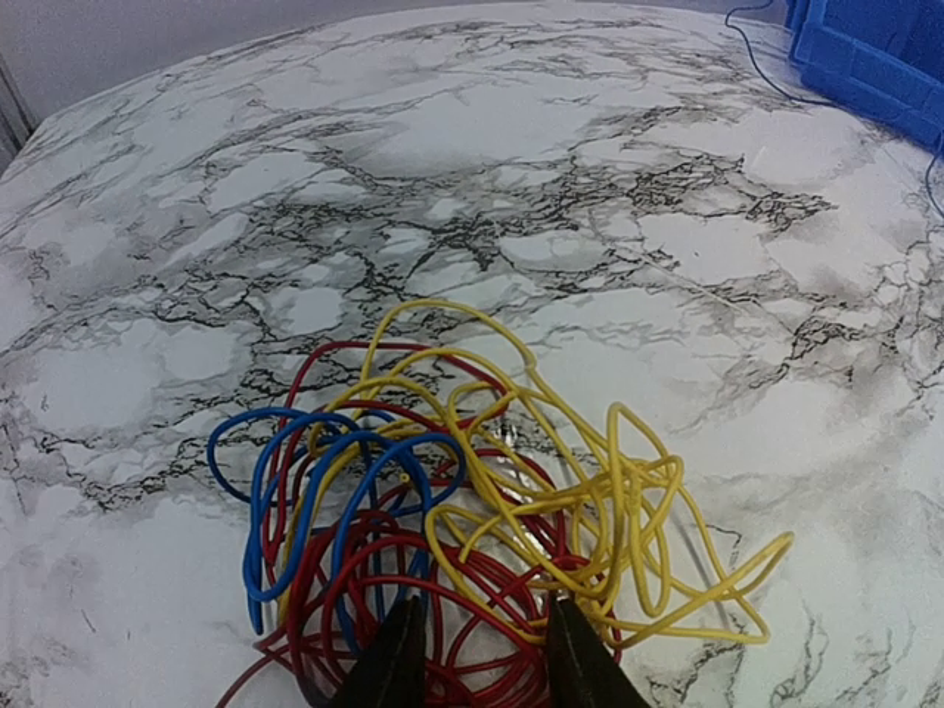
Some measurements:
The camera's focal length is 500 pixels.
**offset fingertips→the blue bin at (860,74), gripper frame, all three axes**
0.279m to the right; 0.177m up; 0.256m forward.

